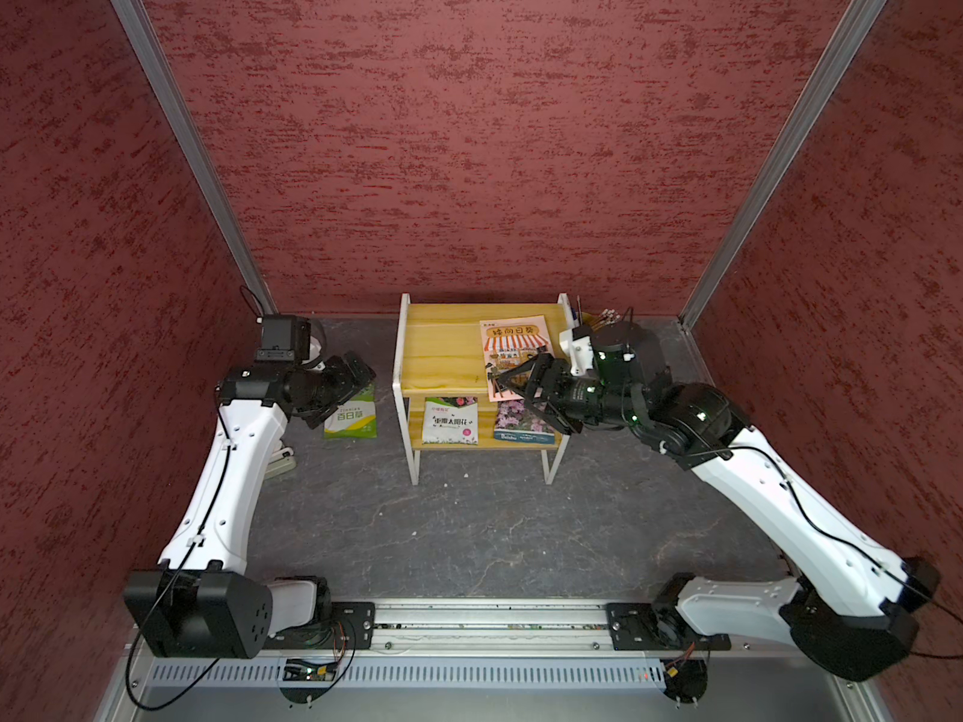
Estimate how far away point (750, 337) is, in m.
1.018
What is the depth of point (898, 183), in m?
0.677
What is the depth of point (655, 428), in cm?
45.7
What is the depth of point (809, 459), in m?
0.847
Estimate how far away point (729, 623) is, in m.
0.567
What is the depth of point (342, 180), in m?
0.951
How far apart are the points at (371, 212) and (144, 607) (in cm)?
84.7
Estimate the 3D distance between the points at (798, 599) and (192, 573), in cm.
63.6
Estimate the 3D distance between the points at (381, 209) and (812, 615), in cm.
98.8
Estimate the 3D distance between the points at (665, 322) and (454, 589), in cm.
91.0
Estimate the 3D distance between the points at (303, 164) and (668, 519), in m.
1.058
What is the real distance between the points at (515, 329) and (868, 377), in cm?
59.0
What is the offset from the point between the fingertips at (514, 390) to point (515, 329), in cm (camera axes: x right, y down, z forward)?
1.2, -9.9, 8.6
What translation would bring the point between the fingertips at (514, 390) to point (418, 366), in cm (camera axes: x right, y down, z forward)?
-15.1, -3.7, 4.0
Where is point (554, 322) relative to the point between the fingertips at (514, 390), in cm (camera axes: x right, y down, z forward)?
8.2, -11.3, 10.8
